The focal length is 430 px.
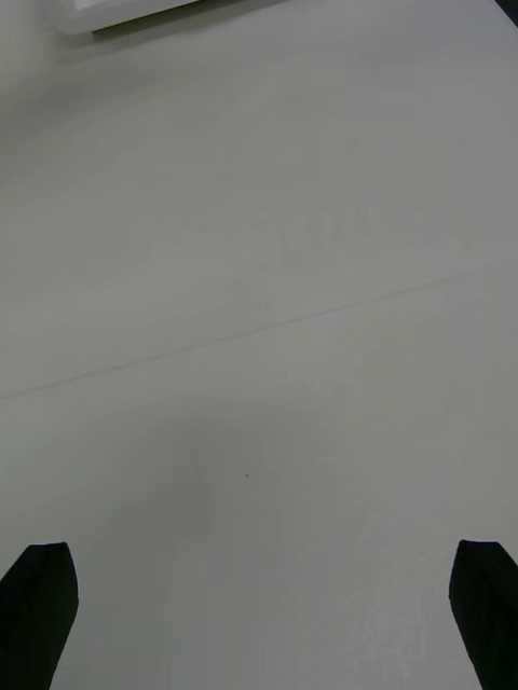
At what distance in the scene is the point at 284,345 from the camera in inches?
13.76

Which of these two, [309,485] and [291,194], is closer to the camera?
[309,485]

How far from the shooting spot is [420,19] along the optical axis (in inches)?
19.62

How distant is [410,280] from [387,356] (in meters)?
0.073

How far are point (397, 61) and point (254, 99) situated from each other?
0.168 meters

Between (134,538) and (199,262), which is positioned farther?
(199,262)

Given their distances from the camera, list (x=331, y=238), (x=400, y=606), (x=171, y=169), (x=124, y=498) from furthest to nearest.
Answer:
(x=171, y=169) → (x=331, y=238) → (x=124, y=498) → (x=400, y=606)

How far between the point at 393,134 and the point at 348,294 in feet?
0.644

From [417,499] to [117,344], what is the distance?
0.875 feet

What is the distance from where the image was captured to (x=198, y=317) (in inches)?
14.57

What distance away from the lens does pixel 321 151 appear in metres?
0.431

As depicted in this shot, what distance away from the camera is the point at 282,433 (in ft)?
1.053

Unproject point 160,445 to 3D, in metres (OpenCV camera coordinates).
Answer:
(-0.072, 0.077, 0.328)

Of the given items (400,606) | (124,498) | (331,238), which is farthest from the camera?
(331,238)

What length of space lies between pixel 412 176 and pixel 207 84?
268 millimetres

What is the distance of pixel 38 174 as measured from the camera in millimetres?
468

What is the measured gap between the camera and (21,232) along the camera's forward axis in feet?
1.431

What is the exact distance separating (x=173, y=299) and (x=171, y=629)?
9.92 inches

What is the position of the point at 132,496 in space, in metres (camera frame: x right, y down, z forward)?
(-0.090, 0.112, 0.315)

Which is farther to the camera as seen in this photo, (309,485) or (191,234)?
(191,234)

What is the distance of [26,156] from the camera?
0.482 metres

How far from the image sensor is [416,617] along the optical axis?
265 mm

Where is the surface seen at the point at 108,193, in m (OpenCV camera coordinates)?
(-0.152, -0.161, 0.442)
